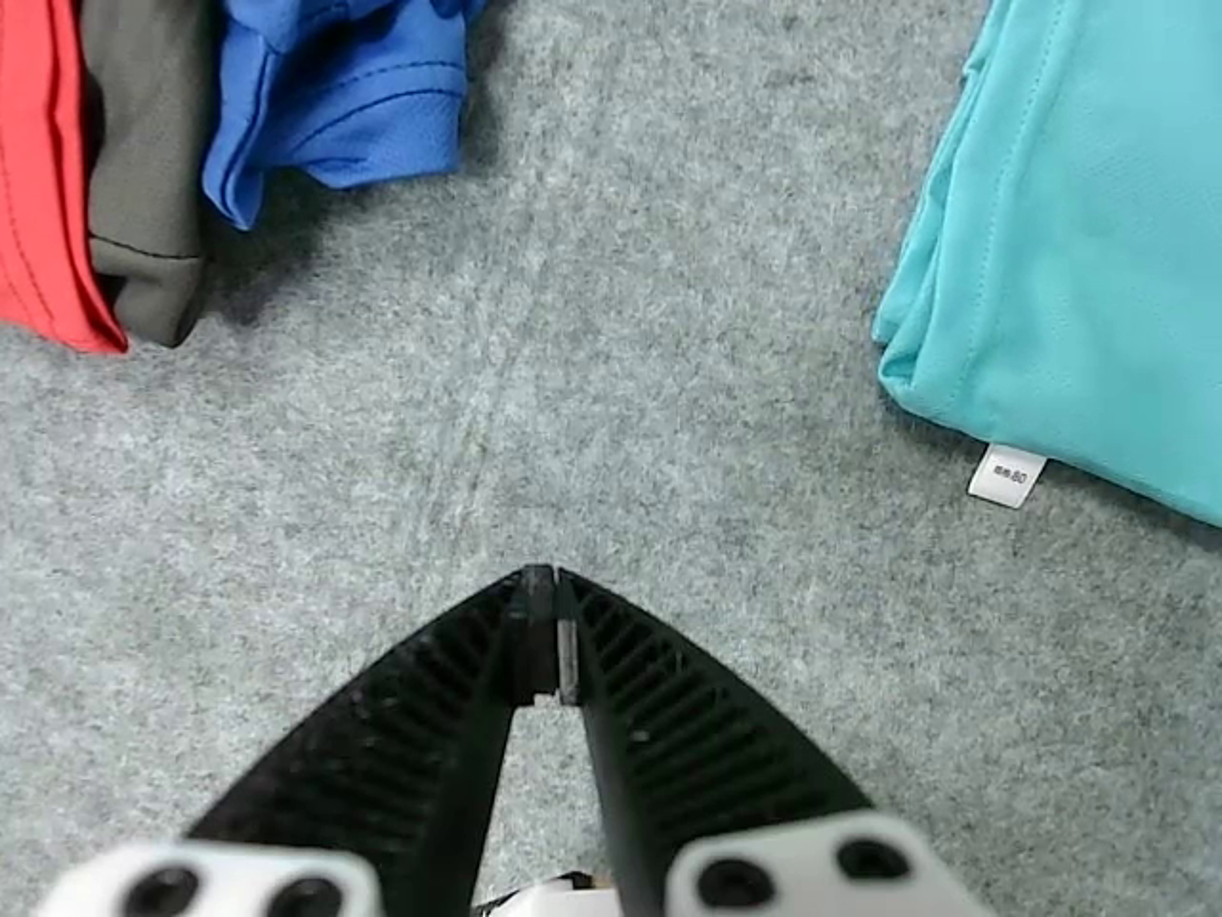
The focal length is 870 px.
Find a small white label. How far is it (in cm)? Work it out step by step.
Location: (1007, 472)
Edge pixels: (980, 462), (1032, 488)
Apparent span = sqrt((1032 - 980)**2 + (488 - 462)**2) = 58 px
Physical span ~ 1.5 cm
Depth = focal length * physical span / apparent span = 870 * 1.5 / 58 = 22.5 cm
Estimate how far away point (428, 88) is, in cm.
18.9
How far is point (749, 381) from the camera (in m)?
0.221
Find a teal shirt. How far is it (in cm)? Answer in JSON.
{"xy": [1051, 319], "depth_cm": 20.3}
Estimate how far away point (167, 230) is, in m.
0.185
